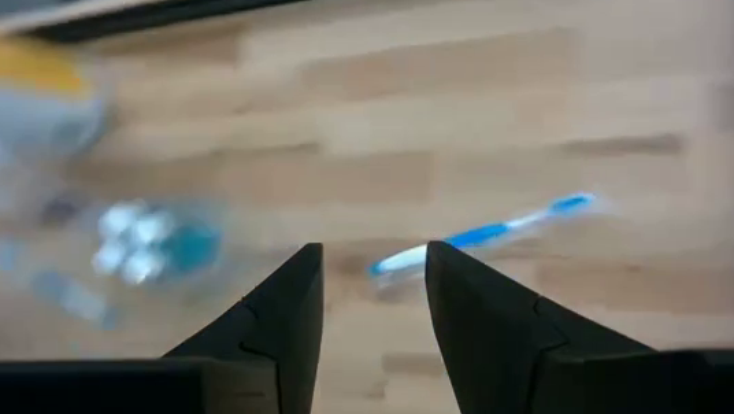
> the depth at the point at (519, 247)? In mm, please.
366
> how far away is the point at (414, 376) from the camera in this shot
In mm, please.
398
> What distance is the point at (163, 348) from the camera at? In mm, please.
462
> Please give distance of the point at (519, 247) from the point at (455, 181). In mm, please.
73
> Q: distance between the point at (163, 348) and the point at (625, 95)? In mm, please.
483
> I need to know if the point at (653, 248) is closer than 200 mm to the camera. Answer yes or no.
No
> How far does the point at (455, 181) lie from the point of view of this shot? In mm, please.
372
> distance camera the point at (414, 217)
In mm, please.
384
